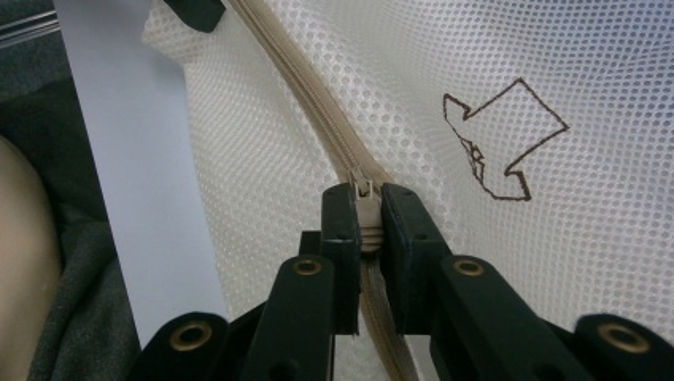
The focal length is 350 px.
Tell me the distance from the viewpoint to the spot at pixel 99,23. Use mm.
about 221 mm
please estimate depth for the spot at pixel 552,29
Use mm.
about 188 mm
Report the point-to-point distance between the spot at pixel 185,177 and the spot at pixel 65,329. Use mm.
about 109 mm
